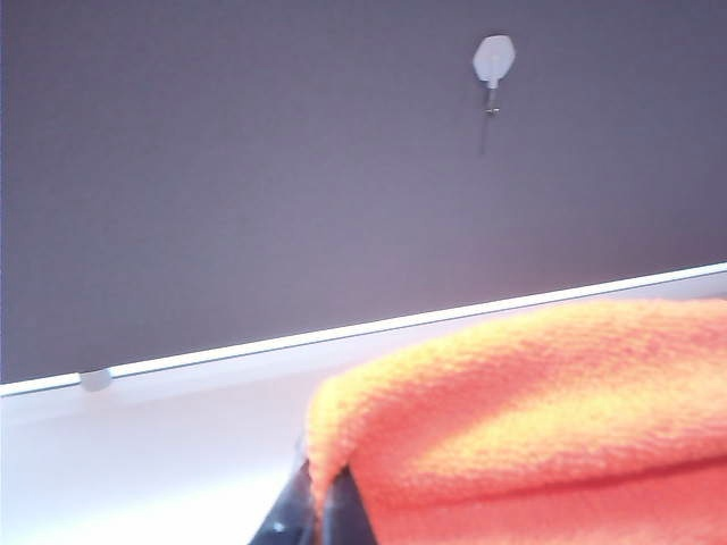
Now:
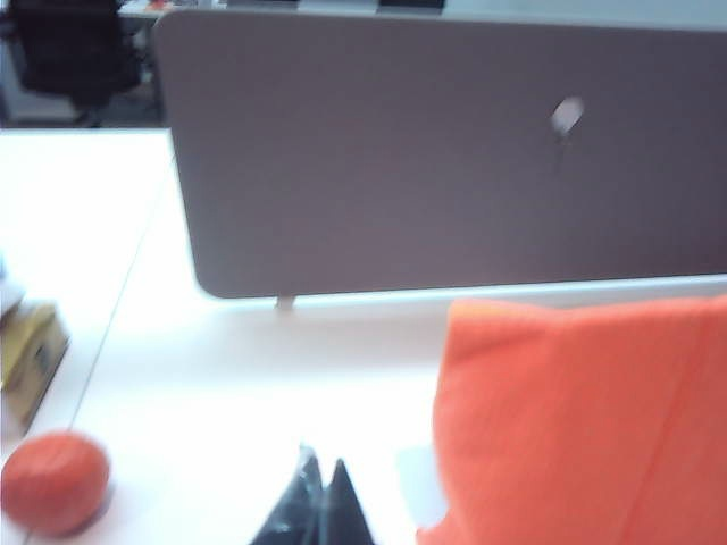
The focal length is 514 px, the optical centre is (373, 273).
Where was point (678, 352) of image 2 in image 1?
out of view
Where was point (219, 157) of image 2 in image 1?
out of view
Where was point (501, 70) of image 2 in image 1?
out of view
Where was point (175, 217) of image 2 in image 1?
out of view
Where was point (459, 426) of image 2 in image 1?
out of view
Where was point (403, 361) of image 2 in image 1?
[273, 444]
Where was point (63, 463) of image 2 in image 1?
out of view
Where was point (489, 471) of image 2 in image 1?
out of view
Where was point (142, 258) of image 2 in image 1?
out of view
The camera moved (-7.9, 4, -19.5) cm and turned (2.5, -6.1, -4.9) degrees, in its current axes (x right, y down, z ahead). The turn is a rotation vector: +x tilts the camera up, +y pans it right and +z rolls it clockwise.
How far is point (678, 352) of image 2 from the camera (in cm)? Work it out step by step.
Same point in image 1: out of view, so can't triangulate
Depth ≈ 29.4 cm
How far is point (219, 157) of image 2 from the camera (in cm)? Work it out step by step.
Same point in image 1: out of view, so can't triangulate
Depth ≈ 51.3 cm
